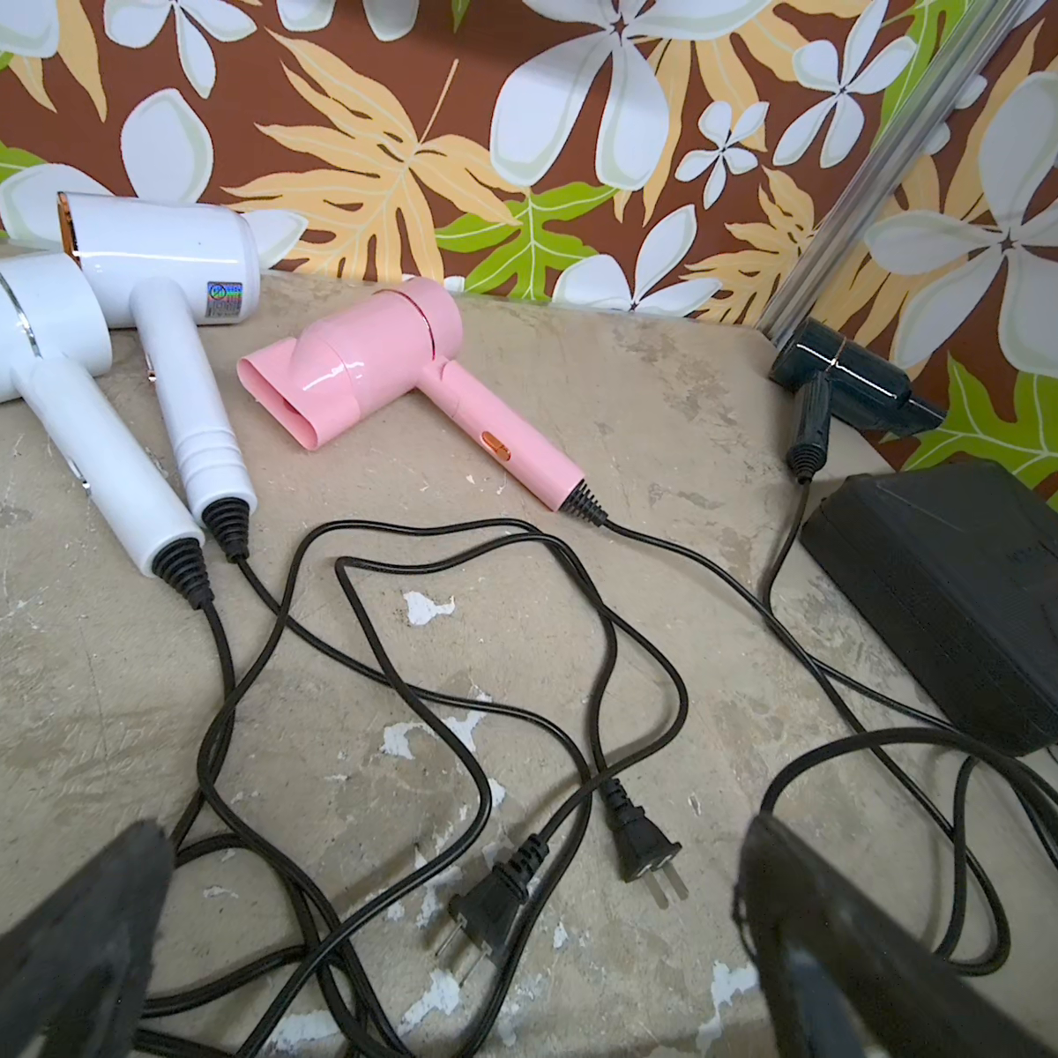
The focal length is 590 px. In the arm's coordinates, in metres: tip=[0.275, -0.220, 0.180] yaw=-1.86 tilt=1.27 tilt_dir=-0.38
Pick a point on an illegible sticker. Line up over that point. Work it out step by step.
Illegible sticker: at (221, 292)
Where the gripper would land: (325, 1012)
Gap right in the picture ~ -0.131 m
Gap up in the picture ~ 0.354 m
Picture right, in the arm's axes = (cos(yaw), sin(yaw)) = (cos(-1.86), sin(-1.86)) = (-0.285, -0.958)
Picture up, in the arm's axes = (-sin(yaw), cos(yaw)) = (0.958, -0.285)
Move = gap right * picture right + gap up * picture up = -0.131 * (-0.285, -0.958) + 0.354 * (0.958, -0.285) = (0.376, 0.025) m
New position = tip + move = (0.275, -0.220) + (0.376, 0.025) = (0.651, -0.195) m
Length of the move = sqrt(0.376**2 + 0.025**2) = 0.377 m
Lined up before moving (within 0.02 m)? 0.377 >= 0.02, so no
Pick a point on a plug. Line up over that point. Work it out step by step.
Plug: at (644, 846)
Where the gripper would land: (325, 1012)
Gap right in the picture ~ 0.135 m
Gap up in the picture ~ 0.061 m
Picture right, in the arm's axes = (cos(yaw), sin(yaw)) = (cos(-1.86), sin(-1.86)) = (-0.285, -0.958)
Picture up, in the arm's axes = (-sin(yaw), cos(yaw)) = (0.958, -0.285)
Move = gap right * picture right + gap up * picture up = 0.135 * (-0.285, -0.958) + 0.061 * (0.958, -0.285) = (0.020, -0.147) m
New position = tip + move = (0.275, -0.220) + (0.020, -0.147) = (0.295, -0.367) m
Length of the move = sqrt(0.020**2 + (-0.147)**2) = 0.148 m
Lined up before moving (within 0.02 m)? 0.148 >= 0.02, so no
